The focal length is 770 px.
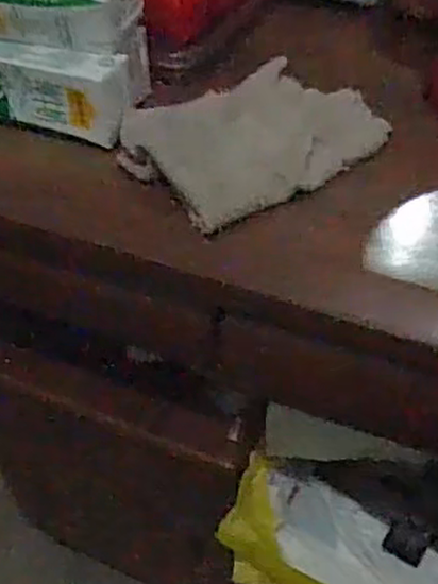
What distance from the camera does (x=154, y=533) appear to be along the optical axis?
90.0 centimetres

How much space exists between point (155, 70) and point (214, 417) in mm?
275

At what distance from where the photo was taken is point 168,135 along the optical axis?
444mm

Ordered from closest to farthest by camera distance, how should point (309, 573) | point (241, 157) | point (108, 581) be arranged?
1. point (241, 157)
2. point (309, 573)
3. point (108, 581)

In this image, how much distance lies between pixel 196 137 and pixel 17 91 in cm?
13.3

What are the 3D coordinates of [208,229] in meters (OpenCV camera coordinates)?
(-0.006, -0.034, 0.431)

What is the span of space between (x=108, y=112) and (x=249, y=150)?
0.308 feet

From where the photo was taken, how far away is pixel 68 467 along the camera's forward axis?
863mm

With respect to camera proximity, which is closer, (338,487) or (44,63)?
(44,63)

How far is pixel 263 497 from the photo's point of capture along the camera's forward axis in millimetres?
620

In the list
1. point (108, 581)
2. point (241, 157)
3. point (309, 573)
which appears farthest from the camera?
point (108, 581)

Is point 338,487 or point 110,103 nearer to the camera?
point 110,103

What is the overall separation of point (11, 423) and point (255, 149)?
0.500 meters

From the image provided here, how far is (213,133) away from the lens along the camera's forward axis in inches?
17.82

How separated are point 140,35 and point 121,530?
1.944 feet

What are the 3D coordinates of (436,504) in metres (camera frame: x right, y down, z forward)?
(0.174, 0.171, 0.617)

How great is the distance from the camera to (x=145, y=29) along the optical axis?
0.516 m

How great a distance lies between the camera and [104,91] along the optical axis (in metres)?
0.469

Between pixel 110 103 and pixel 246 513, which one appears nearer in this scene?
pixel 110 103

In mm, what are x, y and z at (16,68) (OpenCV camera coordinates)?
(-128, -141, 486)

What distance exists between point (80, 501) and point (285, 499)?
33.8cm

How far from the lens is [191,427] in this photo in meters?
0.626

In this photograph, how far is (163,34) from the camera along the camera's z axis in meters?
0.528
